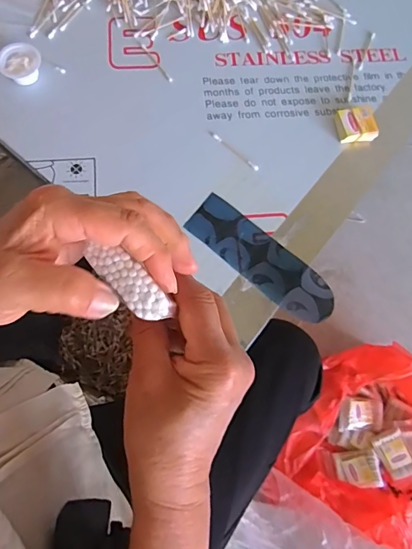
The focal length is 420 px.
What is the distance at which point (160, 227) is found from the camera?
241 millimetres

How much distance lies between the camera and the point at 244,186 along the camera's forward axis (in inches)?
20.52

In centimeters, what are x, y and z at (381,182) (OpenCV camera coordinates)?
(44.0, -23.6, 105.9)

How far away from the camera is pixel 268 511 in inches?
30.00

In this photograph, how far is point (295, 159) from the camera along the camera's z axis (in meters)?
0.536

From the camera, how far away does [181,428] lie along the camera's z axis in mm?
233

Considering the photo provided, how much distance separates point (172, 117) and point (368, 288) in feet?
2.186

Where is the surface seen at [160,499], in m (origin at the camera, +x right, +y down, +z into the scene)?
(-0.024, 0.115, 0.237)

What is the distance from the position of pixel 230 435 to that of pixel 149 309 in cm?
29.3

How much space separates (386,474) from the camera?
825mm

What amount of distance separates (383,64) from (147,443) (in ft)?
1.950

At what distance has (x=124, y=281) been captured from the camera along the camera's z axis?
0.222m

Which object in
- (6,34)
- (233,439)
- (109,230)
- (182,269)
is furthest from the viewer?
(6,34)

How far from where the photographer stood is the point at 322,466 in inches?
31.71

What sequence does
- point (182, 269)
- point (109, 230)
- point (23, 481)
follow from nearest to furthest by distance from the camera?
point (109, 230) < point (182, 269) < point (23, 481)

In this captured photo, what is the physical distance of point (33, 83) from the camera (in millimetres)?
519

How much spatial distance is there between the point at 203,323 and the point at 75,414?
7.09 inches

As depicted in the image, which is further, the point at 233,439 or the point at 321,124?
the point at 321,124

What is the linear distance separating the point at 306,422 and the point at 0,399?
2.110ft

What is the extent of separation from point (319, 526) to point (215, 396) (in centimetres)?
63.7

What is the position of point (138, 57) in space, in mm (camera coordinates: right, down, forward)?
(-94, -303, 545)

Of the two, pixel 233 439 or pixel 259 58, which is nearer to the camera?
pixel 233 439

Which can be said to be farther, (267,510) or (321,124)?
(267,510)
